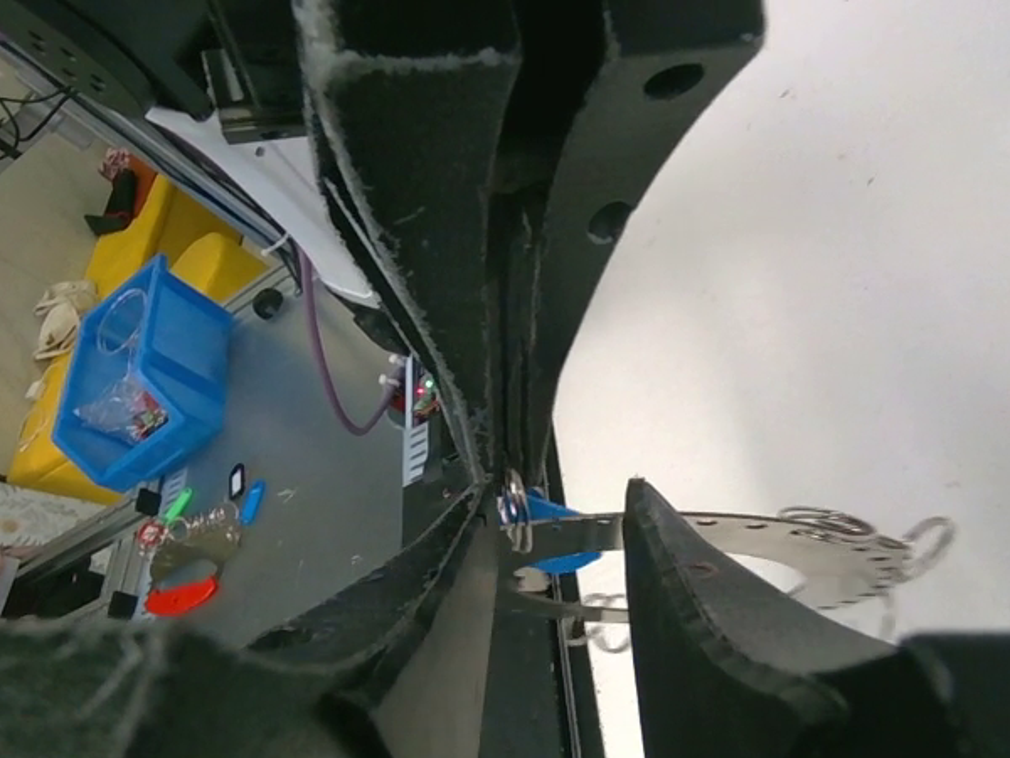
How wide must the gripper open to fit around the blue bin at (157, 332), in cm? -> 24.1
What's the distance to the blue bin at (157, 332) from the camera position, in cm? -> 80.5
